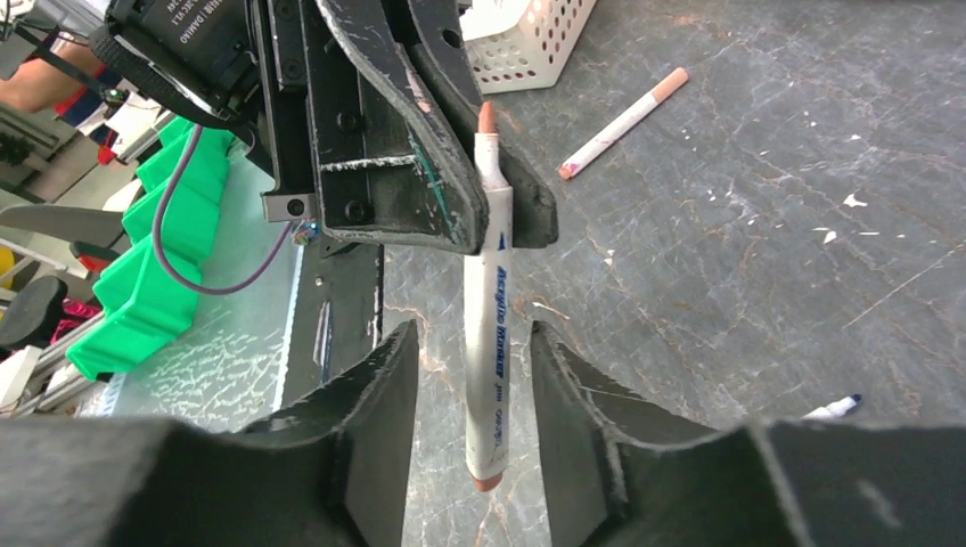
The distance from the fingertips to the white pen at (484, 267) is 3.0 cm.
